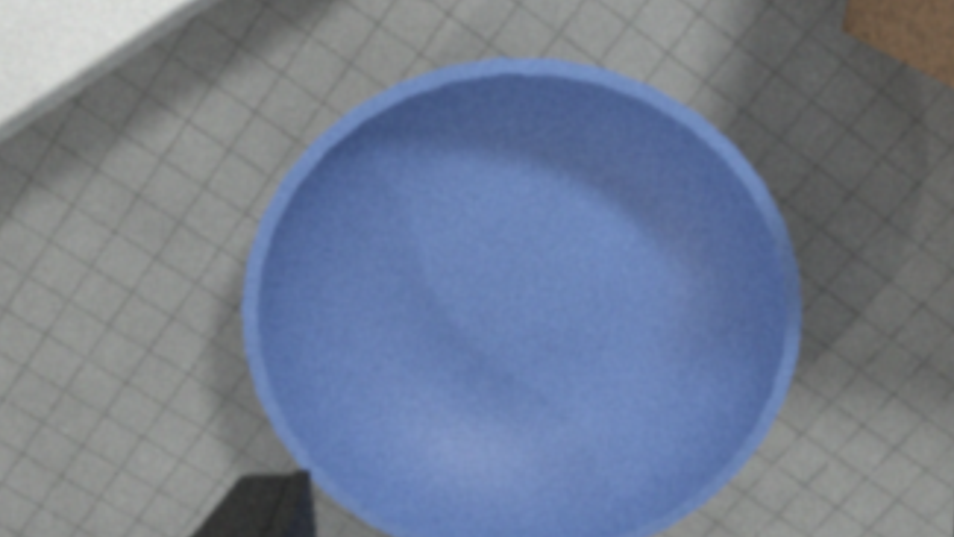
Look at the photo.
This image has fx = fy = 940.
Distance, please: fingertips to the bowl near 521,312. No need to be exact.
11 cm
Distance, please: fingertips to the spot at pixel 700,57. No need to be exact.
12 cm
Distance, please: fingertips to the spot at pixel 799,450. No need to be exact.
14 cm
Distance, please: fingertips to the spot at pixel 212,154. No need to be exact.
14 cm
